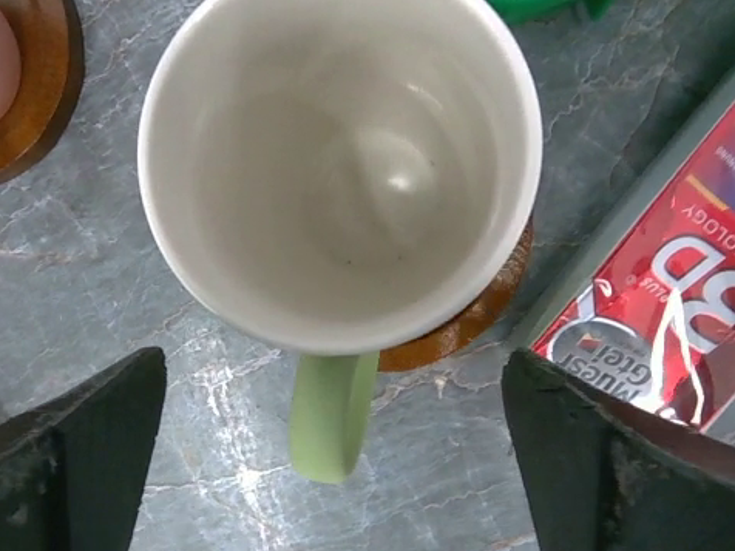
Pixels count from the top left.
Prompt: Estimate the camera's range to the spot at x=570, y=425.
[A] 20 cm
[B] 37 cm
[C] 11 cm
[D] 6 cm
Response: C

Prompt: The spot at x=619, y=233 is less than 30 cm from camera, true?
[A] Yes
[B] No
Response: A

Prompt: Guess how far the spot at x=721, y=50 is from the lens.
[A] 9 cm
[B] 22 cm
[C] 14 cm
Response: B

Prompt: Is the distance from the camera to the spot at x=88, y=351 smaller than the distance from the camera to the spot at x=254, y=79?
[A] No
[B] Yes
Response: A

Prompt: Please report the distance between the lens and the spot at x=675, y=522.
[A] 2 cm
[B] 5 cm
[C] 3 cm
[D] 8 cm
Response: D

